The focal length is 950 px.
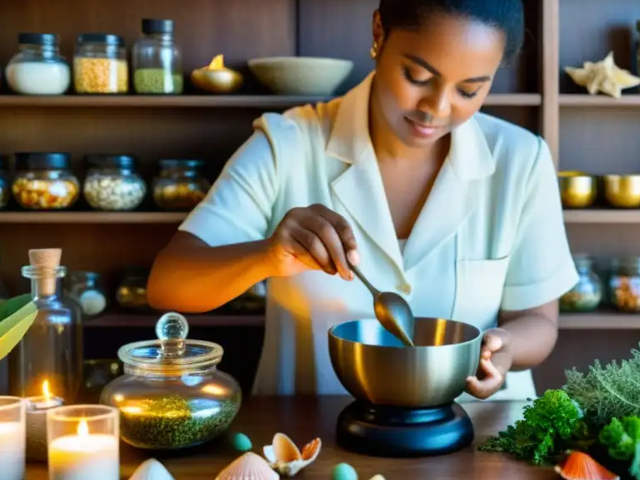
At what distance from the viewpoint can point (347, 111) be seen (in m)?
1.93

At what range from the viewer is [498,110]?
281 cm

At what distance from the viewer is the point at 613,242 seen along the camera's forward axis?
9.46 feet

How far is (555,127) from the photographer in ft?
8.51

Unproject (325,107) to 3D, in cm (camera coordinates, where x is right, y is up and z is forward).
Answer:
(1, 28, 202)

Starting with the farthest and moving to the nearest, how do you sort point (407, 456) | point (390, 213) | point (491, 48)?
point (390, 213) → point (491, 48) → point (407, 456)

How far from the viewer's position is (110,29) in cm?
285

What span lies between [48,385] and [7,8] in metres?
1.82

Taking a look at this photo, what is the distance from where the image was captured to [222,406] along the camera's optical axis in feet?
4.14

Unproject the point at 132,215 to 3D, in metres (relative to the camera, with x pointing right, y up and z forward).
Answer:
(-0.52, 0.07, 2.65)

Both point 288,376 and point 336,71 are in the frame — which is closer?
point 288,376

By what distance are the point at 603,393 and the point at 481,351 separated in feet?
0.65

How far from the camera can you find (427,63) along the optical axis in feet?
5.14

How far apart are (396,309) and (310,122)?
0.69 metres

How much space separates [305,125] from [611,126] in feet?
4.21

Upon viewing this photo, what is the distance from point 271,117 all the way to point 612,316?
49.0 inches

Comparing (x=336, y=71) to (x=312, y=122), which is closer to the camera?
(x=312, y=122)

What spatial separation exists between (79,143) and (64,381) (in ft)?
5.07

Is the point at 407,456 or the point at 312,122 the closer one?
the point at 407,456

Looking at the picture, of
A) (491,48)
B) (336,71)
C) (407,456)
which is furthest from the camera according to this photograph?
(336,71)

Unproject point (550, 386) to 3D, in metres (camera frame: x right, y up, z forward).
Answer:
(0.70, -0.45, 2.86)

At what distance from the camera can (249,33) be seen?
9.28ft

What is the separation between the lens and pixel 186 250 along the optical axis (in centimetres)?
177
